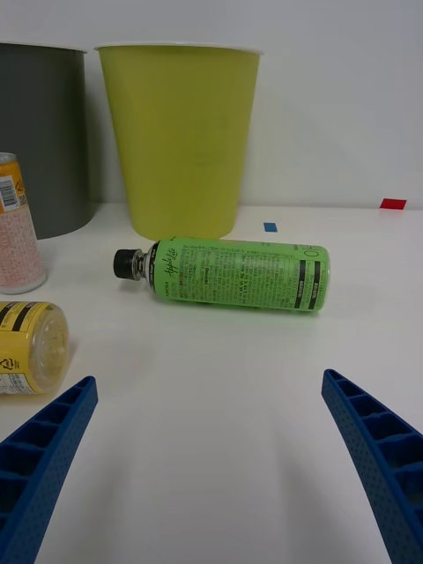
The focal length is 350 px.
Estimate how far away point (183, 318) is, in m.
0.331
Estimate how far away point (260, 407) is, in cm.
24.5
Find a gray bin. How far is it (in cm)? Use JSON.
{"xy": [40, 137], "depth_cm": 42.0}
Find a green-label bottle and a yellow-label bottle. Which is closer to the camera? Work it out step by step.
Green-label bottle: pixel (232, 272), depth ~ 31.3 cm
Yellow-label bottle: pixel (29, 345), depth ~ 21.6 cm
Compare the depths: 21.6 < 31.3
Answer: yellow-label bottle
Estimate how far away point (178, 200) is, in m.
0.442
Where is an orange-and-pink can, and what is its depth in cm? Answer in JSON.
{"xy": [18, 233], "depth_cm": 33.3}
